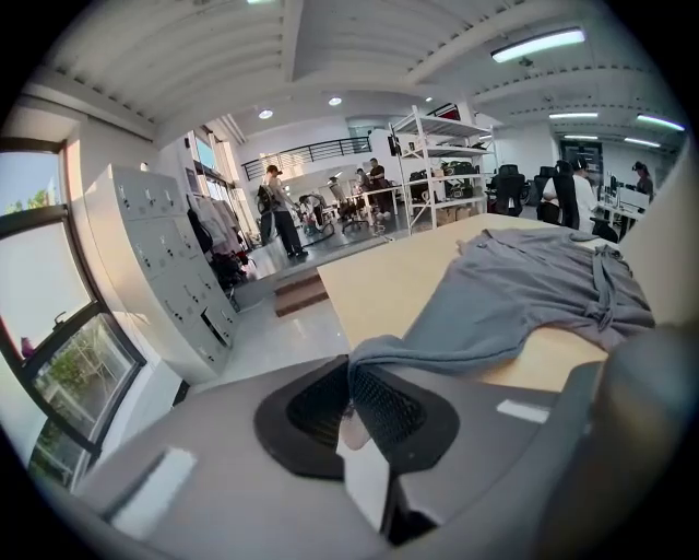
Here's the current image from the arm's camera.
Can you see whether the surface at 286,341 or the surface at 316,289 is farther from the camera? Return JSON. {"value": "surface at 316,289"}
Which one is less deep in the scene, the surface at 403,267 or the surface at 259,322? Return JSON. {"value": "surface at 403,267"}
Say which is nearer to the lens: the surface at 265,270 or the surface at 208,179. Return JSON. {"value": "surface at 265,270"}
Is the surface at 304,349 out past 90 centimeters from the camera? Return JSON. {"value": true}
